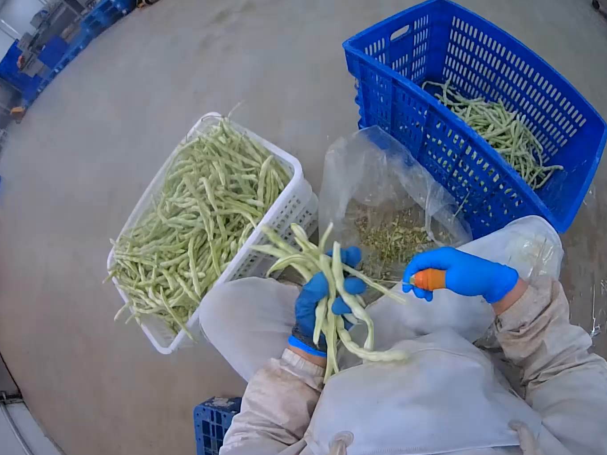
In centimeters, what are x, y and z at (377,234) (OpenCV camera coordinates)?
(23.4, 2.0, 84.4)

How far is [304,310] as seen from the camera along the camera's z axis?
355 mm

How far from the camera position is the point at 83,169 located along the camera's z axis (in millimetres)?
1393

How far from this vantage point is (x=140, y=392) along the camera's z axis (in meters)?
0.963

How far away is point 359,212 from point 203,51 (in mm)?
1463

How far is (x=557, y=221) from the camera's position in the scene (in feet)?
1.218

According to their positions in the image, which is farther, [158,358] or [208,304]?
[158,358]

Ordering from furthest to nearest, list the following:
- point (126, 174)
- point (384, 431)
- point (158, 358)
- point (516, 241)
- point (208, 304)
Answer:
point (126, 174) → point (158, 358) → point (208, 304) → point (516, 241) → point (384, 431)

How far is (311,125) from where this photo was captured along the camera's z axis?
1155mm

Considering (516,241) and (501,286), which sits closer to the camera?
(501,286)

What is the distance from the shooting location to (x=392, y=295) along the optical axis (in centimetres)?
33.6

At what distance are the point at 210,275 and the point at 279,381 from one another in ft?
1.211

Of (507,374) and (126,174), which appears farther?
(126,174)

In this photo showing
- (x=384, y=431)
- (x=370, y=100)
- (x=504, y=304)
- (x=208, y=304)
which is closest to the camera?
(x=384, y=431)

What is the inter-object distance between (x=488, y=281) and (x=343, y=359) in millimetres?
244

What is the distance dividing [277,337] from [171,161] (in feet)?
1.985

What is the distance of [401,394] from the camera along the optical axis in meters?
0.211

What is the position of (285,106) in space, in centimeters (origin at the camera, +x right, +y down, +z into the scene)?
(-8.9, -58.1, 121.9)

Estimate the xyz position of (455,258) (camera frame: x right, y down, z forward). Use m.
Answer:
(0.190, 0.036, 0.305)

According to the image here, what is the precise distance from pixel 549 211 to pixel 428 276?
13.18 inches

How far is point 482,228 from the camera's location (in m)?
0.702

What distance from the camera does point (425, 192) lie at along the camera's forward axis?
72.5 centimetres

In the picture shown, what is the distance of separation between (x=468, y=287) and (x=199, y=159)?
0.671 m
